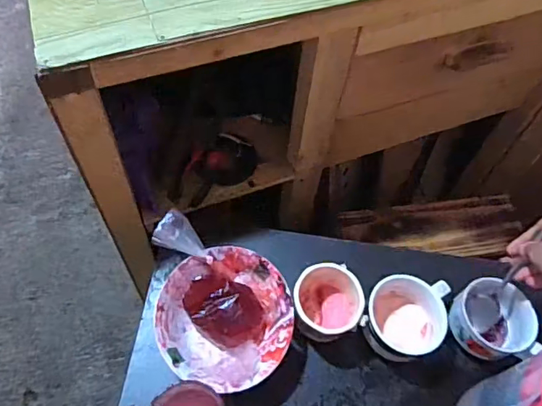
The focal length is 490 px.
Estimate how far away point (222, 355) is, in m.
0.544
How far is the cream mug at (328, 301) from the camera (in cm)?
57.5
